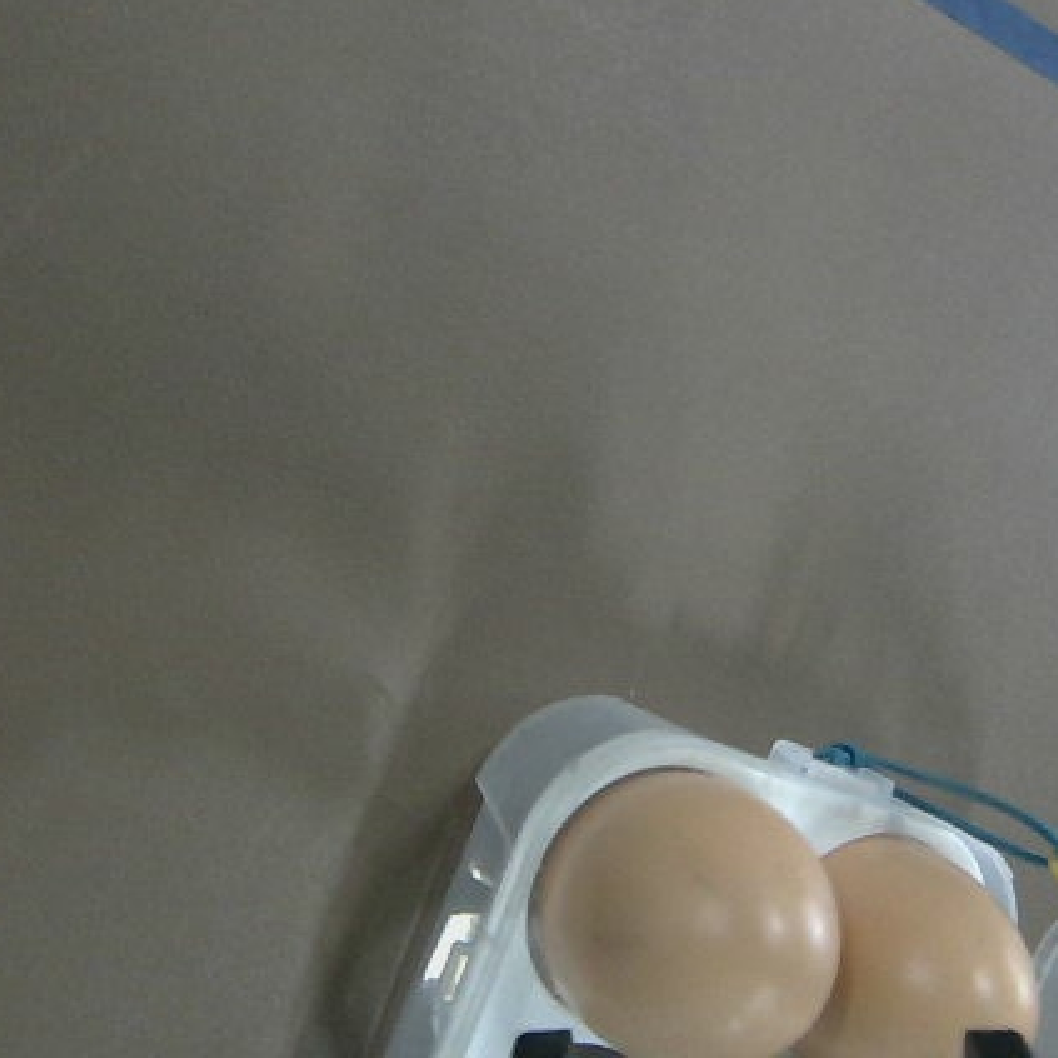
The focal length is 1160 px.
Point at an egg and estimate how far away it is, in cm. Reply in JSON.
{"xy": [684, 914], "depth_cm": 17.2}
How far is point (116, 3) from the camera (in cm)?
18.0
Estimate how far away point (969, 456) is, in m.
0.259
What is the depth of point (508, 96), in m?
0.208
